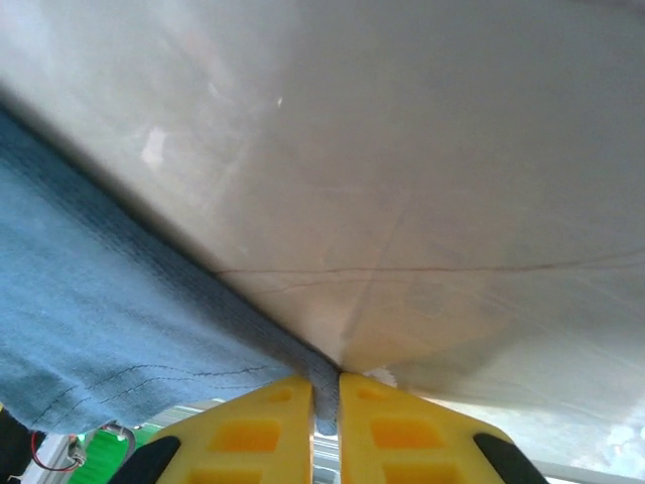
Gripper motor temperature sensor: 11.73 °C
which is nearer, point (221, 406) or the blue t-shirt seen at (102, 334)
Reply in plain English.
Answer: Of point (221, 406) and the blue t-shirt seen at (102, 334), the one in front from the camera's view is point (221, 406).
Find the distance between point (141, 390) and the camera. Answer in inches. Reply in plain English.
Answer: The camera depth at point (141, 390) is 4.9 inches.
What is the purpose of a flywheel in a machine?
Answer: A flywheel stores rotational energy and helps to keep the speed of a machine steady.
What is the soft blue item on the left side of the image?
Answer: It is a piece of blue fabric, possibly a garment, with visible lines of stitching.
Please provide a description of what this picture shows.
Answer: A gripper with two yellow fingers pinches the edge of a blue cloth above a smooth, greyish-beige surface marked by thin brownish lines.
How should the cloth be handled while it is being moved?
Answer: Grip its edge firmly and lift slowly.
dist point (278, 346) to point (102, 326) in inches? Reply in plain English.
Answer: Straight-line distance, point (278, 346) to point (102, 326): 1.8 inches.
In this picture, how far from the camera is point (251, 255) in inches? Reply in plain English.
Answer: From the lens, point (251, 255) is about 2.3 inches away.
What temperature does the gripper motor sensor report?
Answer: 11.73 °C
